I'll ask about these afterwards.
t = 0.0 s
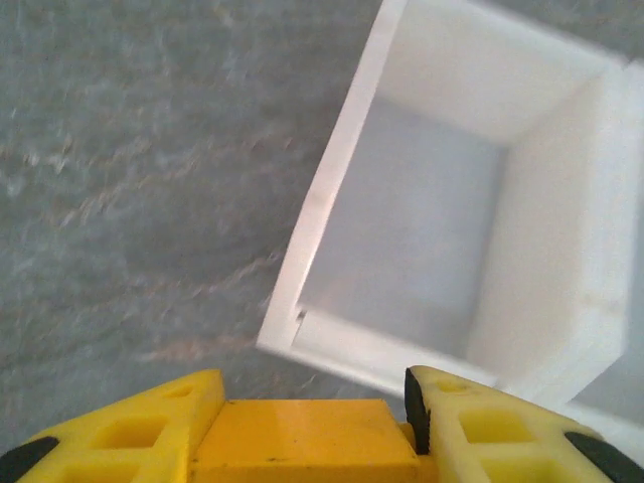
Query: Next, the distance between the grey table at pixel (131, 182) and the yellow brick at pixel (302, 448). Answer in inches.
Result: Approximately 8 inches.
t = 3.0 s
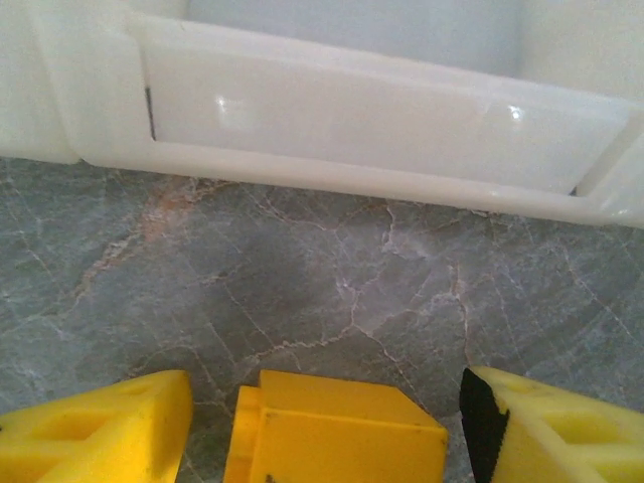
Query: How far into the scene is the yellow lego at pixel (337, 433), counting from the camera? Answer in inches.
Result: Approximately 3 inches.
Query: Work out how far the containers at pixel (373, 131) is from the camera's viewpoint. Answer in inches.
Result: Approximately 3 inches.
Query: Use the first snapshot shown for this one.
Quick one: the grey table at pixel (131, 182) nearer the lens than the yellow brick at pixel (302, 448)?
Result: No.
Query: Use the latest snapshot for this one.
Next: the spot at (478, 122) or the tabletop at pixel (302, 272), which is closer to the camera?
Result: The spot at (478, 122).
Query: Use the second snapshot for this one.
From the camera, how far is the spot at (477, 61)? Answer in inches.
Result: Approximately 5 inches.
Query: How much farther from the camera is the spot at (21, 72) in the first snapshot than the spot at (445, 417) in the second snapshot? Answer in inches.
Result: 4 inches.
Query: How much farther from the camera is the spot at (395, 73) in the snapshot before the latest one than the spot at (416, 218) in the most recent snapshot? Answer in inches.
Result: 5 inches.
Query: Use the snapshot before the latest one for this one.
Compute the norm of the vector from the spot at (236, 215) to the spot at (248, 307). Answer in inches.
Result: Approximately 2 inches.
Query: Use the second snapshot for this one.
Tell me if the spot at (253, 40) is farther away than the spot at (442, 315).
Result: No.
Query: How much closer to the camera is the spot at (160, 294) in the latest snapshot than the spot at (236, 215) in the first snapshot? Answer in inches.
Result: 5 inches.
